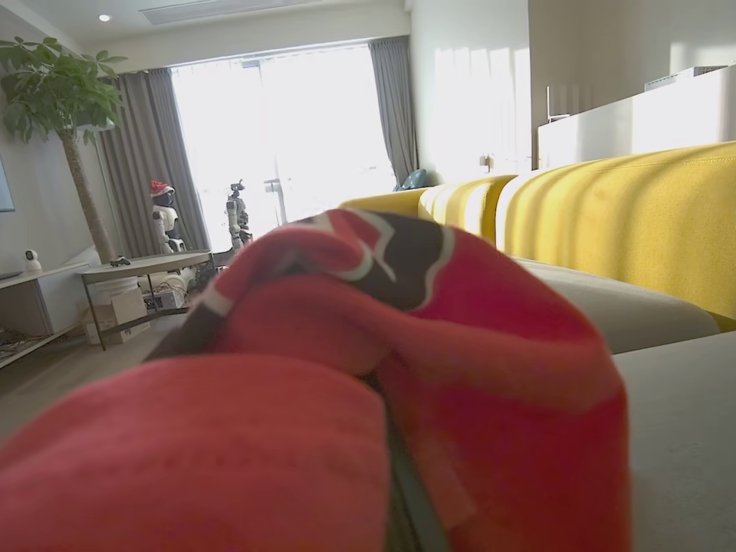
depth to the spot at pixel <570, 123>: 1.69 m
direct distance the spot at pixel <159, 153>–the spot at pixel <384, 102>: 2.26 m
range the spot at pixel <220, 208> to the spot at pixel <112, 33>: 1.80 m
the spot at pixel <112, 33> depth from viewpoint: 3.10 m
